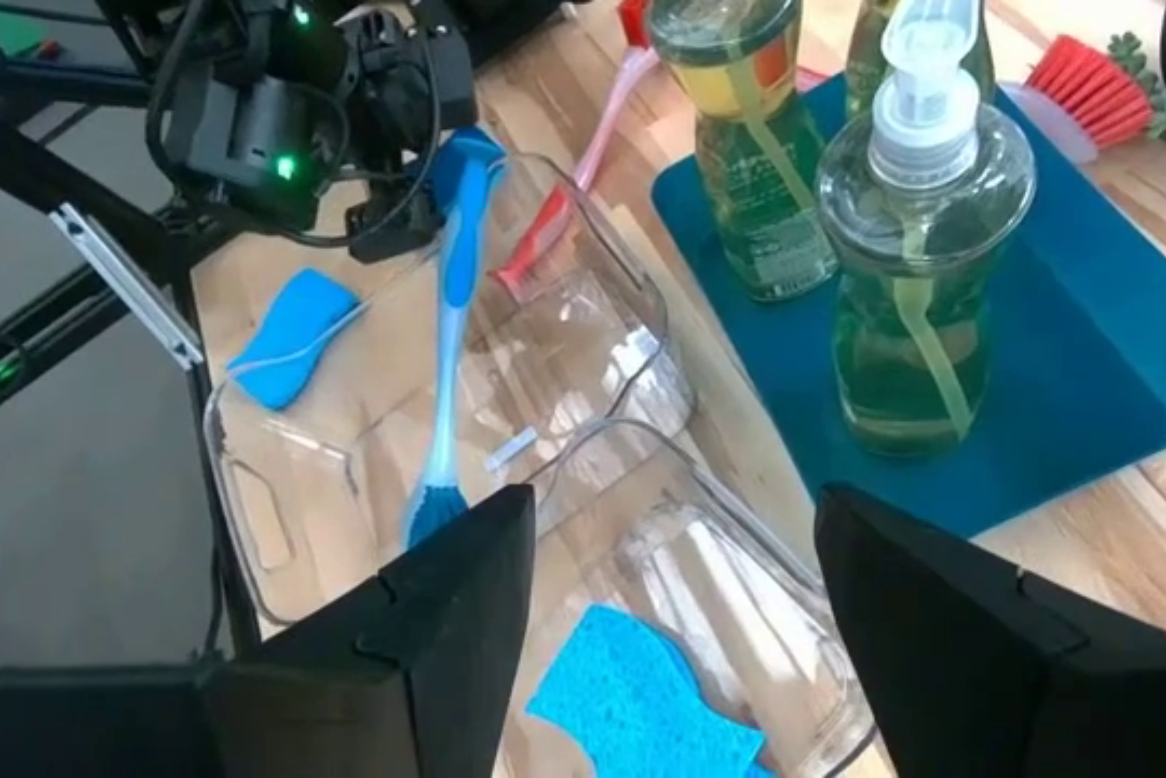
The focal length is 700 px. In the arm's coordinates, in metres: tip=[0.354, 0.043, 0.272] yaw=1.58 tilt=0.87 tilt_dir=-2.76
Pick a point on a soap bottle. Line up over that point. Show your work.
Soap bottle: pixel (925, 169)
Where the gripper would land: (866, 642)
Gap right in the picture ~ 0.051 m
Gap up in the picture ~ 0.106 m
Picture right, in the arm's axes = (cos(yaw), sin(yaw)) = (cos(1.58), sin(1.58)) = (-0.009, 1.000)
Picture up, in the arm's axes = (-sin(yaw), cos(yaw)) = (-1.000, -0.009)
Move = gap right * picture right + gap up * picture up = 0.051 * (-0.009, 1.000) + 0.106 * (-1.000, -0.009) = (-0.106, 0.050) m
Goal = tip + move = (0.354, 0.043) + (-0.106, 0.050) = (0.248, 0.093) m
Length of the move = sqrt((-0.106)**2 + 0.050**2) = 0.117 m
Already lined up (within 0.02 m)? 0.117 >= 0.02, so no
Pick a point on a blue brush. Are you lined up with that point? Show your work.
Blue brush: pixel (469, 152)
Where the gripper would land: (866, 642)
Gap right in the picture ~ -0.163 m
Gap up in the picture ~ 0.253 m
Picture right, in the arm's axes = (cos(yaw), sin(yaw)) = (cos(1.58), sin(1.58)) = (-0.009, 1.000)
Picture up, in the arm's axes = (-sin(yaw), cos(yaw)) = (-1.000, -0.009)
Move = gap right * picture right + gap up * picture up = -0.163 * (-0.009, 1.000) + 0.253 * (-1.000, -0.009) = (-0.252, -0.165) m
Goal = tip + move = (0.354, 0.043) + (-0.252, -0.165) = (0.102, -0.122) m
Length of the move = sqrt((-0.252)**2 + (-0.165)**2) = 0.301 m
Lined up (within 0.02 m)? 0.301 >= 0.02, so no
